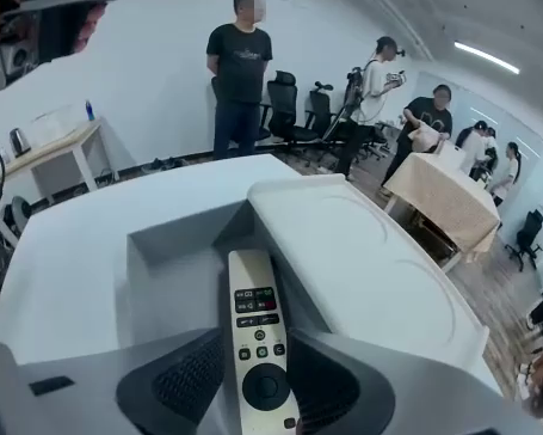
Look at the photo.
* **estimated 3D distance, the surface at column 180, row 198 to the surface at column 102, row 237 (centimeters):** 13.8
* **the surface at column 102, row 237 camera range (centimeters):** 19.5
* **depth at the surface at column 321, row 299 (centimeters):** 11.1
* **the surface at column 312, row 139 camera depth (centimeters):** 224.7
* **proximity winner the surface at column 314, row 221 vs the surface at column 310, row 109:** surface at column 314, row 221
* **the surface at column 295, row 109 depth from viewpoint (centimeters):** 242.4
